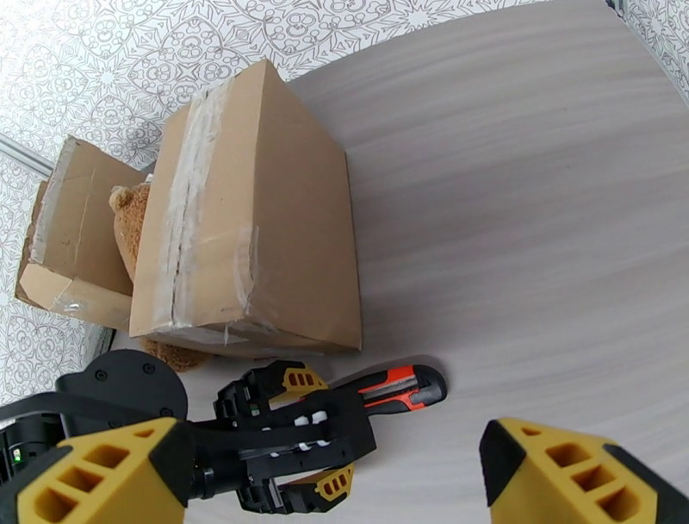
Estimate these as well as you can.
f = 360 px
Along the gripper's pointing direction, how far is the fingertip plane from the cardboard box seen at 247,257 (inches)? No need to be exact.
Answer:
5 inches
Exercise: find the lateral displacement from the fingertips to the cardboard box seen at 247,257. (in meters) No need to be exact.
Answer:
left by 0.06 meters
